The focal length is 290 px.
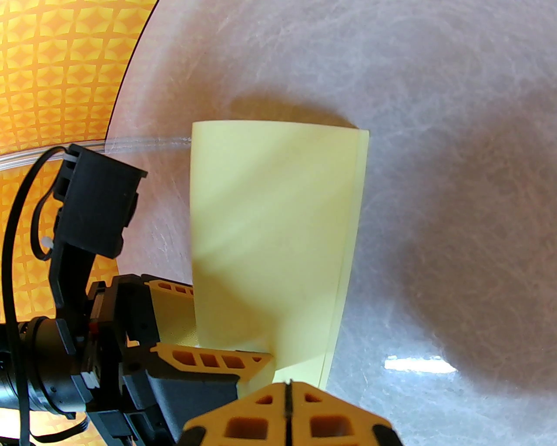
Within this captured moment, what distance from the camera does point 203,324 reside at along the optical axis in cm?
14.6

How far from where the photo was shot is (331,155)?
0.108 metres

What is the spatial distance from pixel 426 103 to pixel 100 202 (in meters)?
0.128

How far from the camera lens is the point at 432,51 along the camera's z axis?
6.9 cm

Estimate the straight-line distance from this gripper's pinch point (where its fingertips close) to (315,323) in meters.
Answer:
0.040

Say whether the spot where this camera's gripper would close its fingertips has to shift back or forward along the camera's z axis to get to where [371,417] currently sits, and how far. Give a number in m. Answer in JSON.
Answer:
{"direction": "back", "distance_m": 0.026}

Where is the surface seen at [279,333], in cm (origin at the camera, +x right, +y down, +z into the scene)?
(-0.1, 4.5, 13.3)

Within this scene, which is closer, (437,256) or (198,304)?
(437,256)

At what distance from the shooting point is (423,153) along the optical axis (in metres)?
0.082

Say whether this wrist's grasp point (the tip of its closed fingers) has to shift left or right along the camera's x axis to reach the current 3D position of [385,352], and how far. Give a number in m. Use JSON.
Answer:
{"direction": "right", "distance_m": 0.038}

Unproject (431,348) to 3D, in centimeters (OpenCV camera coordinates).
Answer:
(5.3, 3.8, 8.7)

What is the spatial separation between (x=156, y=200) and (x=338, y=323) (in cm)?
24.4

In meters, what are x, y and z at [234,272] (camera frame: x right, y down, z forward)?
(-0.021, 0.016, 0.132)

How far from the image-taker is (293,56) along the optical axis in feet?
0.380

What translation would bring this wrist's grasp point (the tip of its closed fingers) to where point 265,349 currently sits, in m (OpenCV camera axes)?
(-0.010, 0.006, 0.047)

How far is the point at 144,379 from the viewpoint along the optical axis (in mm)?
95

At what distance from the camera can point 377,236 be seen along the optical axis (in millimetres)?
100

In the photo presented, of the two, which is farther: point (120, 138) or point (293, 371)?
point (120, 138)

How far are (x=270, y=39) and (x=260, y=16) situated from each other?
24mm

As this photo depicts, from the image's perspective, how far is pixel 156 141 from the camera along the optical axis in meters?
0.273

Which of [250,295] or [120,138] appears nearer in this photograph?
[250,295]

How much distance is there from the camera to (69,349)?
10.0 cm

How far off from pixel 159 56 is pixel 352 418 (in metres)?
0.365

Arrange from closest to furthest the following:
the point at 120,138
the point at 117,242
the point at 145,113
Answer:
the point at 117,242 → the point at 145,113 → the point at 120,138

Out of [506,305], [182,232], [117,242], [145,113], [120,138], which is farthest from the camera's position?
[120,138]

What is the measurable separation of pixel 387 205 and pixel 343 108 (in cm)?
4.1

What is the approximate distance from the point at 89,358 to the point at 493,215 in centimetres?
16.1
